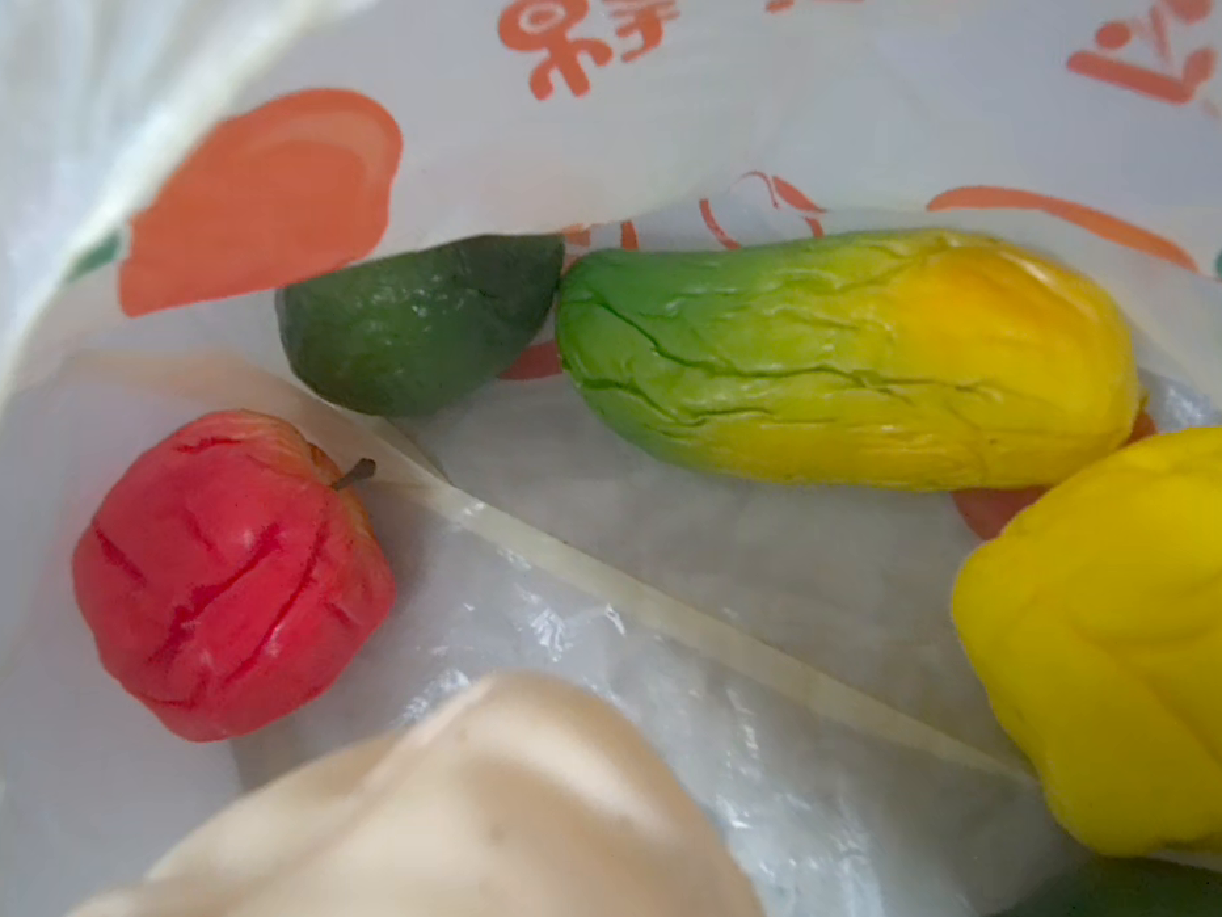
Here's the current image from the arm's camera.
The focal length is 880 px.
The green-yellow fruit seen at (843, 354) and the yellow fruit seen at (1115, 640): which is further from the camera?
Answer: the green-yellow fruit
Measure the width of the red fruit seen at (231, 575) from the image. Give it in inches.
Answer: around 2.6 inches
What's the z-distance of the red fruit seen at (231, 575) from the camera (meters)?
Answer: around 0.199 meters
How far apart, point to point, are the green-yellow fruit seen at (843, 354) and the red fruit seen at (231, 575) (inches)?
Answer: around 5.5 inches
